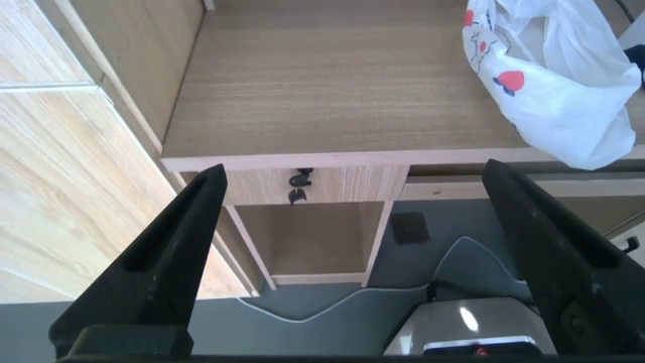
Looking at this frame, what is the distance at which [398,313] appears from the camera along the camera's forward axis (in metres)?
1.01

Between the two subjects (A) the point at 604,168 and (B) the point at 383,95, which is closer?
(B) the point at 383,95

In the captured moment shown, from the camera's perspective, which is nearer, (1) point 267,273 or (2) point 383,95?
(2) point 383,95

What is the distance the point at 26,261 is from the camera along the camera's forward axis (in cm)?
73.1

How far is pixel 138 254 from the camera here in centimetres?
8.7

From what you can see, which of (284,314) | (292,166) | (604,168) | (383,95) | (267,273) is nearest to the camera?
(292,166)

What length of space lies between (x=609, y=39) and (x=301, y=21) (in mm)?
464

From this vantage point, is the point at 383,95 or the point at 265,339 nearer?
the point at 383,95

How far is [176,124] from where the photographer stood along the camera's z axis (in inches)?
17.09

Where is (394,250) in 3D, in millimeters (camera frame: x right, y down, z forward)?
(237, 197, 1090)

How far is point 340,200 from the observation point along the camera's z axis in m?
0.54

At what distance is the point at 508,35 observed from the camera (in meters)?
0.54

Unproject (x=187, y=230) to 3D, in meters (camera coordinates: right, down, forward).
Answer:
(-0.039, 0.012, 0.096)

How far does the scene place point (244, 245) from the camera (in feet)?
2.65

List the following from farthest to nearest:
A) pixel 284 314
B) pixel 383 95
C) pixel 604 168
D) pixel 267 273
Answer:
pixel 284 314, pixel 267 273, pixel 604 168, pixel 383 95

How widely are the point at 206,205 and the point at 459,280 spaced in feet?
3.53

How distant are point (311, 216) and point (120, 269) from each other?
0.96 m

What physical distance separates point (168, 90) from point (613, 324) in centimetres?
48.2

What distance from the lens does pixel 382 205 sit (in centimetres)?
60.8

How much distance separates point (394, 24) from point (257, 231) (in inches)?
20.27

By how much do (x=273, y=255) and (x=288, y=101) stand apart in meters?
0.61

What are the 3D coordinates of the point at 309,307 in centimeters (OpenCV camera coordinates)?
(-3.7, 35.4, 101.1)

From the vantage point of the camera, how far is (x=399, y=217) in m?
1.15
